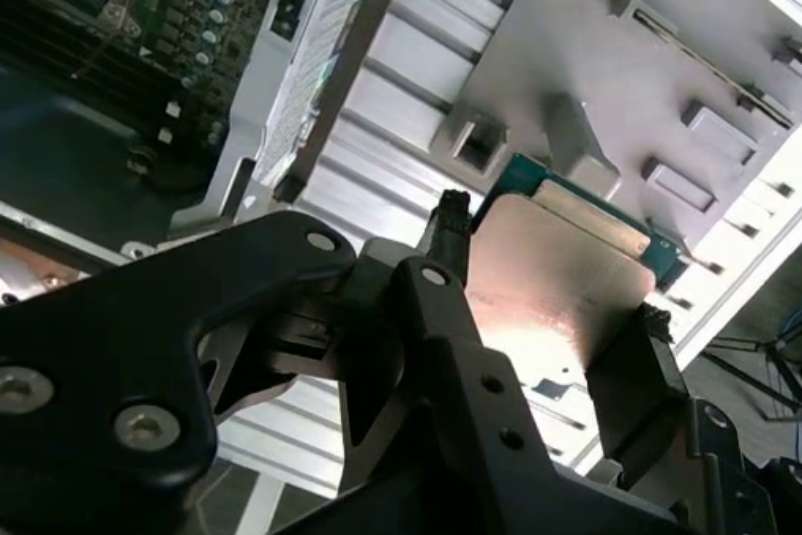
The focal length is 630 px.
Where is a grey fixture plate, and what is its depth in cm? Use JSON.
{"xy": [564, 38], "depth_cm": 41.4}
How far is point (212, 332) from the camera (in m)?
0.08
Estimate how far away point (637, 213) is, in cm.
48.3
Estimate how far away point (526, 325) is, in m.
0.15
